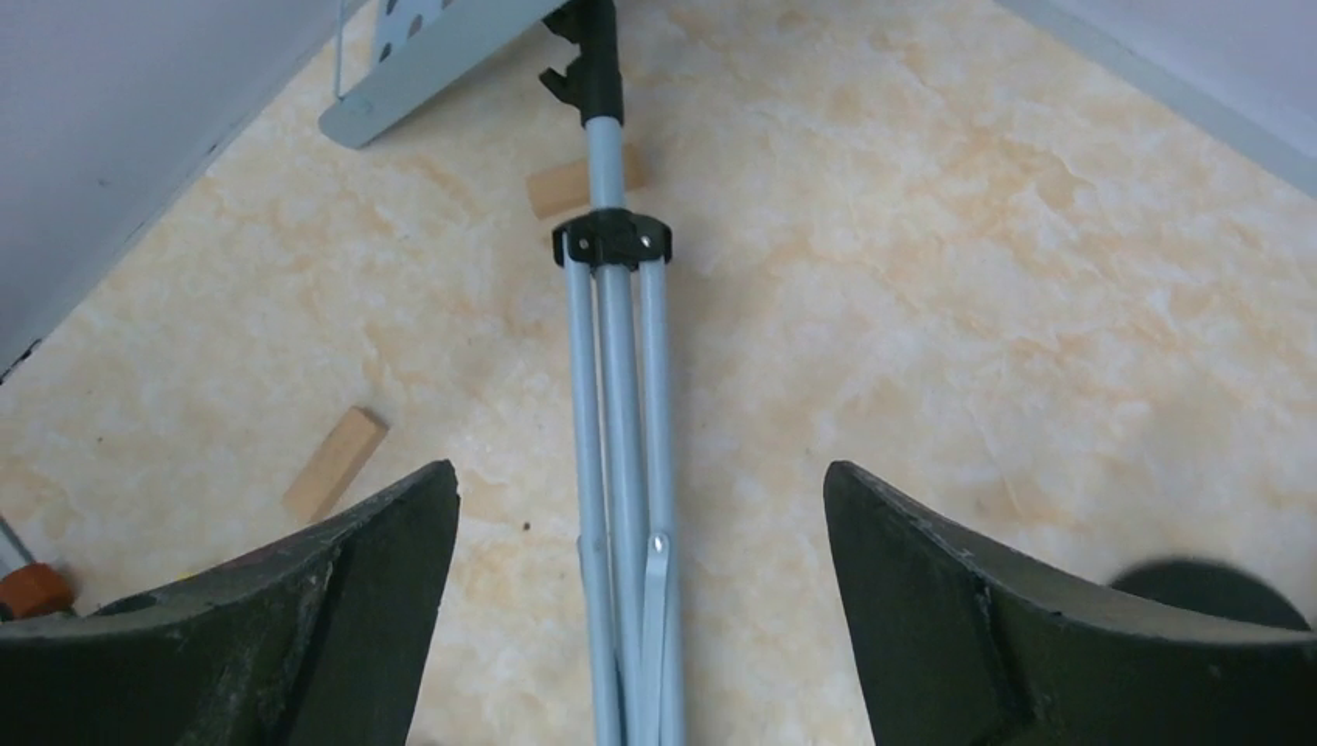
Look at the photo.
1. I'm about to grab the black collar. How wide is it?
Approximately 2.8 cm
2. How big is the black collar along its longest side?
Approximately 6.0 cm
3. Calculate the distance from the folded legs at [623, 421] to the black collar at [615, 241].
Approximately 9.2 cm
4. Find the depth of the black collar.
Approximately 34.1 cm
